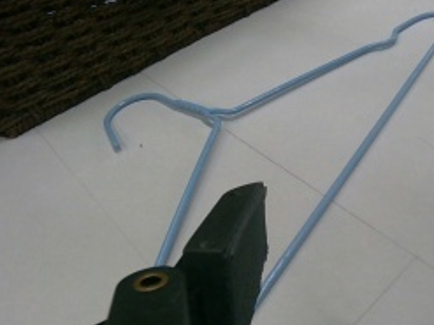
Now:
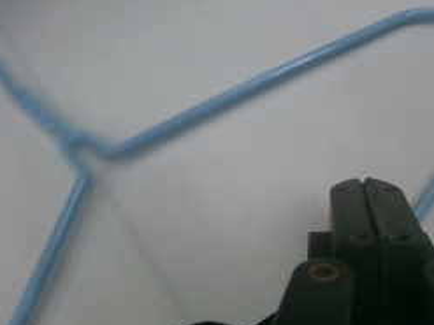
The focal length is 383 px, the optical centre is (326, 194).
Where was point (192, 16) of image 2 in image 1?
[258, 65]
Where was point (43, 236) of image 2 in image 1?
[198, 151]
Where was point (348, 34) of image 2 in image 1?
[341, 58]
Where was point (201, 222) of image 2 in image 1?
[281, 133]
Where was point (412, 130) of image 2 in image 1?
[381, 85]
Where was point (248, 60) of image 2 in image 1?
[292, 75]
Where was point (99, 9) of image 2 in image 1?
[209, 70]
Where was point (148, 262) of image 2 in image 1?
[257, 151]
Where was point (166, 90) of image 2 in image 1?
[251, 91]
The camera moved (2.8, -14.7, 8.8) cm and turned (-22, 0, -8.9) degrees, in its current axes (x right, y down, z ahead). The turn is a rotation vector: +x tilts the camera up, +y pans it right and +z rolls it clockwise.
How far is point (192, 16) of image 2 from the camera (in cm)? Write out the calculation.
In image 1: (258, 65)
Lens distortion: small
With the camera's turn undone = (258, 65) rotated by (22, 0, 8.9) degrees = (280, -147)
Disparity in y = -147 - 16 = -163 px
Pixels from centre = -147 - 194 = -341 px
Depth = (focal length * move down - pixels from centre * move ahead) / disparity = (383 * (-14.7) - (-341) * 8.8) / (-163) = (-5630.1 - (-3000.8)) / (-163) = -2629.3 / (-163) = 16.1 cm
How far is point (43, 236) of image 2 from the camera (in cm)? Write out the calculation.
In image 1: (198, 151)
Lens distortion: small
With the camera's turn undone = (198, 151) rotated by (22, 0, 8.9) degrees = (202, -36)
Disparity in y = -36 - 236 = -272 px
Pixels from centre = -36 - 194 = -230 px
Depth = (focal length * move down - pixels from centre * move ahead) / disparity = (383 * (-14.7) - (-230) * 8.8) / (-272) = (-5630.1 - (-2024)) / (-272) = -3606.1 / (-272) = 13.3 cm
